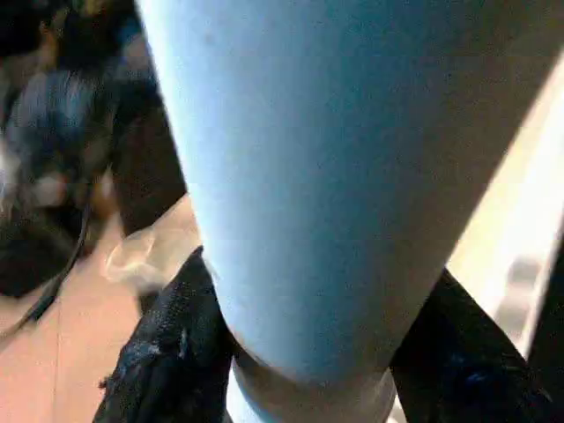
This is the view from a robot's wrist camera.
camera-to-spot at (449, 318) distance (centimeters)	7.1
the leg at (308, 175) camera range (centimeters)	4.1
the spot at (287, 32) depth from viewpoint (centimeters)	3.2
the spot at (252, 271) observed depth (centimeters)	5.5
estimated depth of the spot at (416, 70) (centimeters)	3.3
